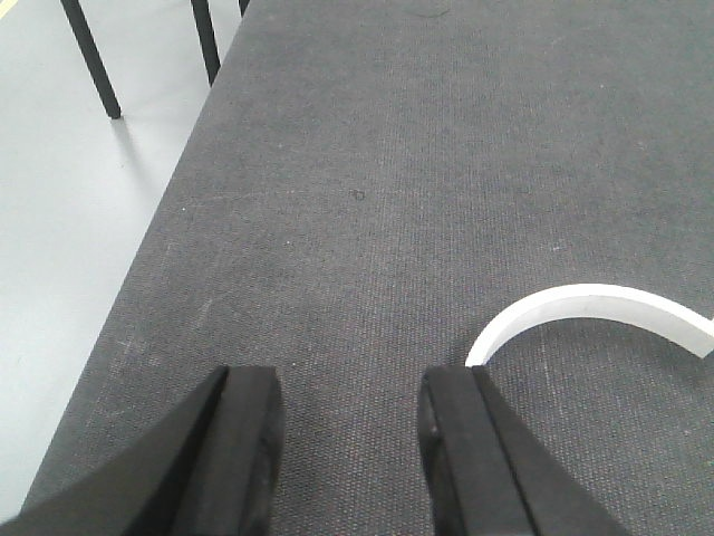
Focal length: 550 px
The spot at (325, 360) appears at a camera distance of 304 millimetres.
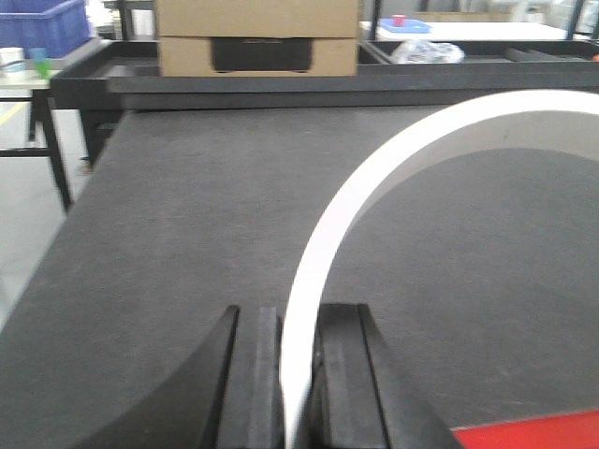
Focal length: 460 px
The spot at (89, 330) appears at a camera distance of 487 millimetres.
